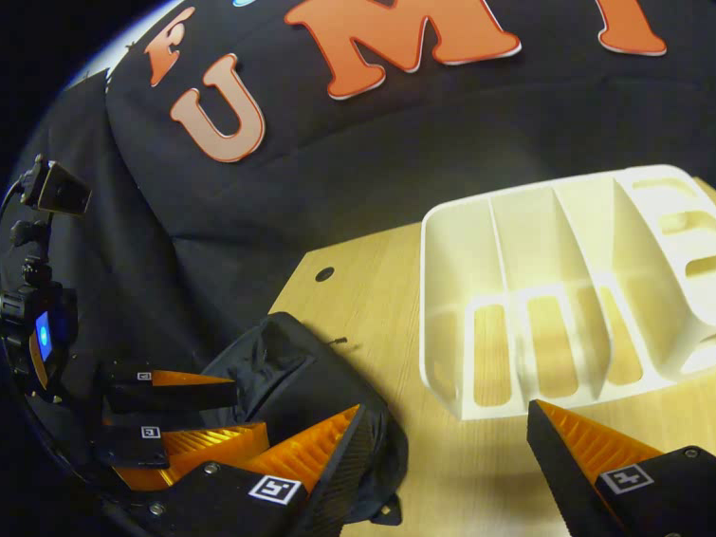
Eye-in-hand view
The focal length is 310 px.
Now determine: the spot at pixel [598, 157] or the spot at pixel [433, 283], which is farther from the camera?
The spot at pixel [598, 157]
What is the distance between the spot at pixel [598, 157] and the spot at pixel [279, 273], measured point to point?
992 mm
Seen from the camera, which is farther off, the spot at pixel [427, 326] or the spot at pixel [284, 151]?
The spot at pixel [284, 151]
Give me the depth of the spot at pixel [279, 273].
1038 mm
In this picture, how far from the camera is the spot at pixel [641, 161]?
381 mm
Give me the range from the camera to the spot at pixel [628, 325].
260 mm
Give an estimate of the distance between the spot at pixel [427, 326] and the spot at pixel [641, 161].
598 mm
